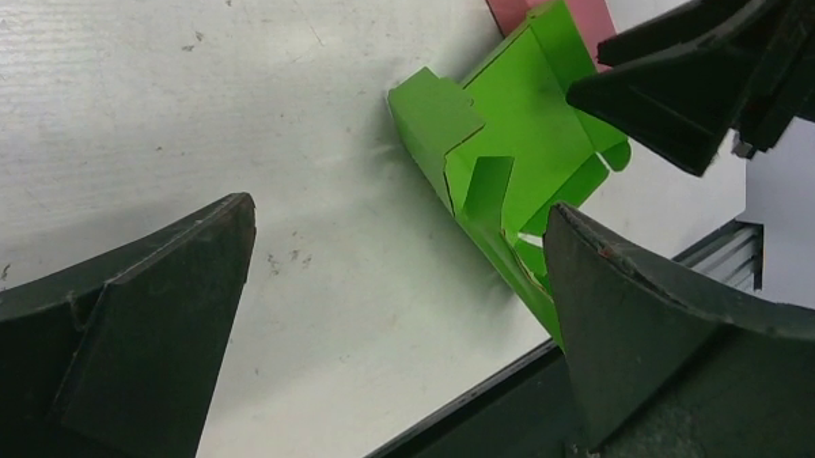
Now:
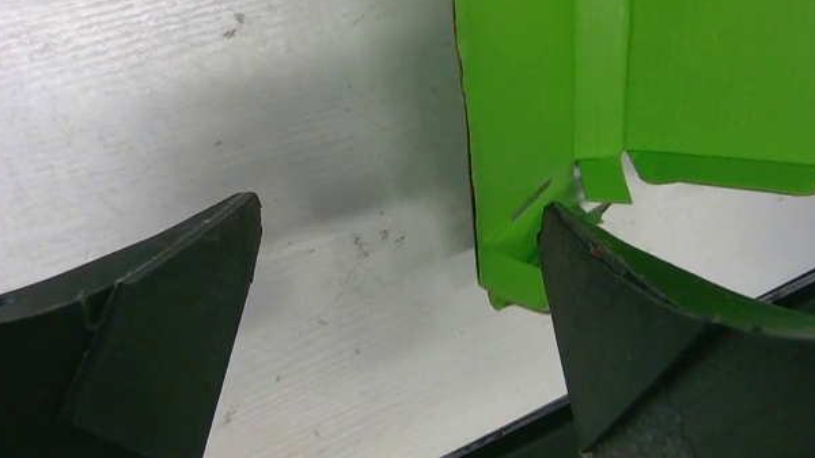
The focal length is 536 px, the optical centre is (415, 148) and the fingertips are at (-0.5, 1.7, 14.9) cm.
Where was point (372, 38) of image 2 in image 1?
[306, 77]
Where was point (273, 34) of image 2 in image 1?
[225, 57]
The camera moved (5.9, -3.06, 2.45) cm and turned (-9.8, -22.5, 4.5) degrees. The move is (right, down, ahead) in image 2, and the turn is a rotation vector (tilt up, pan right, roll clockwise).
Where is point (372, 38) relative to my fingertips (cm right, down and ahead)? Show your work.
Match in image 1: (306, 77)
Lens distortion: small
Without the rotation = (306, 77) rotated by (9.8, 22.5, -4.5) degrees = (510, -19)
Disparity in x = 510 - 372 = 138 px
Pixels from centre = 510 - 415 = 95 px
Depth = (focal length * move right - pixels from centre * move ahead) / disparity = (536 * 5.9 - 95 * 2.45) / 138 = (3162.4 - 232.75) / 138 = 2929.65 / 138 = 21.2 cm
Right of the camera = (x - centre x) * depth / focal length = (372 - 415) * 21.2 / 536 = -1.7 cm
Down from the camera = (y - centre y) * depth / focal length = (38 - 148) * 21.2 / 536 = -4.4 cm
From the fingertips = (right, down, depth) - fingertips = (-1.7, -4.4, 21.2) - (-0.5, 1.7, 14.9) = (-1.2, -6.1, 6.3) cm
Between the fingers? no
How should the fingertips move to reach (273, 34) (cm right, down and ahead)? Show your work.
Match in image 1: (225, 57)
Lens distortion: small
Without the rotation = (225, 57) rotated by (9.8, 22.5, -4.5) degrees = (430, -26)
Disparity in x = 430 - 273 = 157 px
Pixels from centre = 430 - 415 = 15 px
Depth = (focal length * move right - pixels from centre * move ahead) / disparity = (536 * 5.9 - 15 * 2.45) / 157 = (3162.4 - 36.75) / 157 = 3125.65 / 157 = 19.9 cm
Right of the camera = (x - centre x) * depth / focal length = (273 - 415) * 19.9 / 536 = -5.3 cm
Down from the camera = (y - centre y) * depth / focal length = (34 - 148) * 19.9 / 536 = -4.2 cm
From the fingertips = (right, down, depth) - fingertips = (-5.3, -4.2, 19.9) - (-0.5, 1.7, 14.9) = (-4.8, -5.9, 5.0) cm
Between the fingers? no
